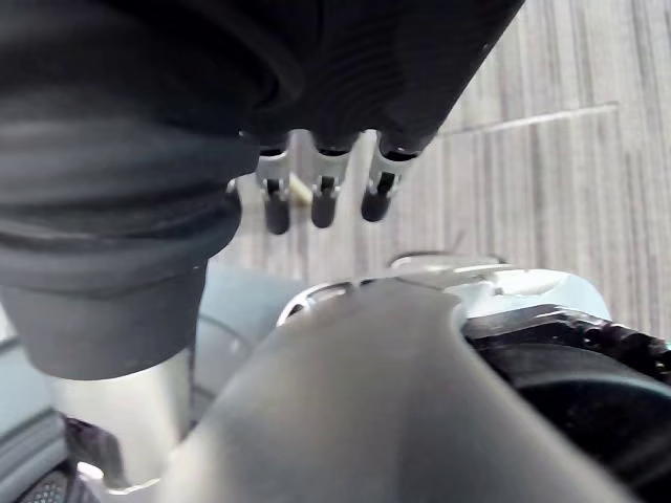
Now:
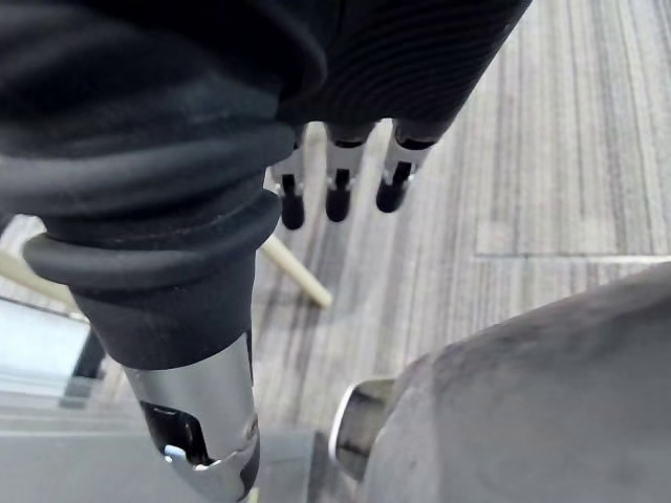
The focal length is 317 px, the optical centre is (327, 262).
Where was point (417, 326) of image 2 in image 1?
hidden
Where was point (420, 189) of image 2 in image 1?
hidden
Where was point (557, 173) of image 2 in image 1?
hidden
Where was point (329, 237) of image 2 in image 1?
[300, 148]
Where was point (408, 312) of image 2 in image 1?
hidden
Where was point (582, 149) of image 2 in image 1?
hidden
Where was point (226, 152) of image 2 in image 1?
on the gripper
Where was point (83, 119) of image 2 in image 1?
on the gripper
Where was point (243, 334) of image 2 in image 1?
on the gripper
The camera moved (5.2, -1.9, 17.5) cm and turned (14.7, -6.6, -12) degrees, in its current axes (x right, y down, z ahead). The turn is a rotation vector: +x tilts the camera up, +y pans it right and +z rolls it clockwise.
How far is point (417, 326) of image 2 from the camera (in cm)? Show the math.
In image 1: hidden, so can't triangulate
Estimated depth ≈ 41.9 cm
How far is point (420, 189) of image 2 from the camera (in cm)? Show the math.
In image 1: hidden, so can't triangulate
Estimated depth ≈ 50.4 cm
